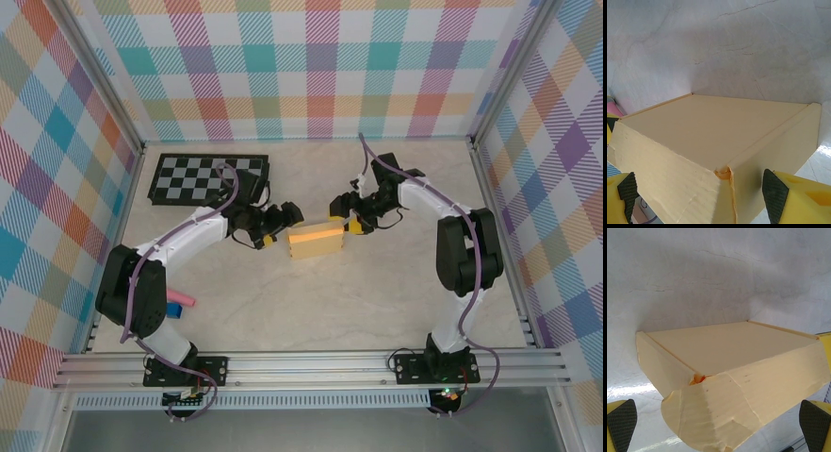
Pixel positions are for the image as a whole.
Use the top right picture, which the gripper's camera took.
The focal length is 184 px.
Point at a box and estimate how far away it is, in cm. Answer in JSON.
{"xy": [712, 140], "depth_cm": 11.1}
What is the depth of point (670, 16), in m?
0.229
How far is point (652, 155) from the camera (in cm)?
12.5
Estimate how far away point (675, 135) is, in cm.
12.8
